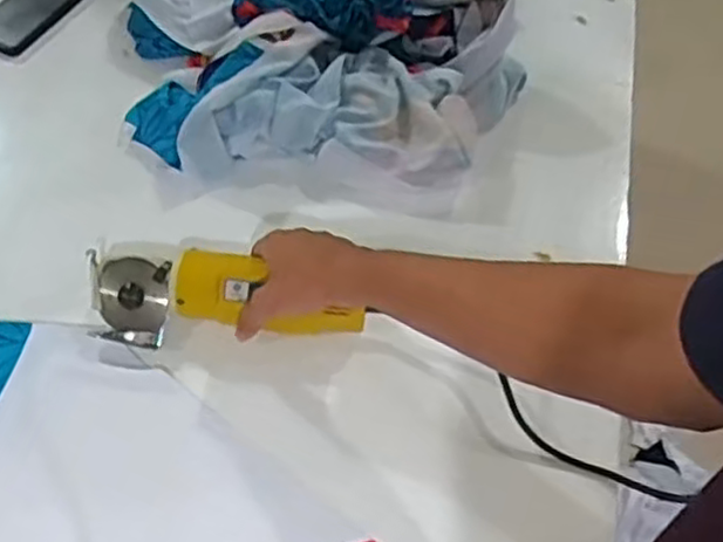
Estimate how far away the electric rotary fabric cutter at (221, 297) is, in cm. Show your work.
Opposite edges: (100, 319), (365, 313)
True size across the view ≈ 23.0 cm
Size in pixels = √((365 − 100)² + (319 − 313)²) = 265 px
Focal length ≈ 820 px
Distance from the camera = focal length × true size ÷ size in pixels = 820 × 23.0 ÷ 265 = 71.2 cm
